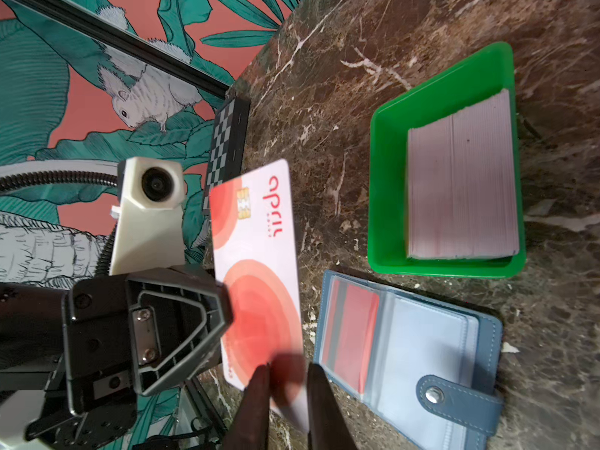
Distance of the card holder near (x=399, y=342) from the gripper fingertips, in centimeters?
15.1
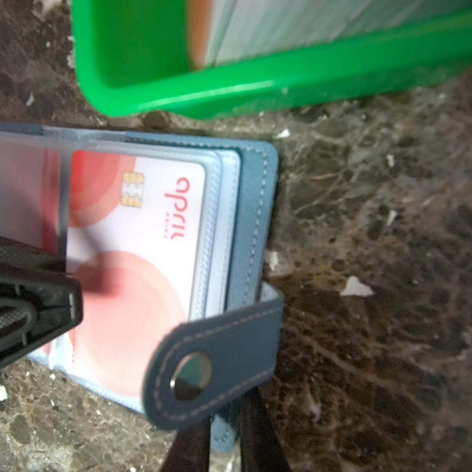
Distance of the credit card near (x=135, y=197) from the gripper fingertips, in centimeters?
7.3
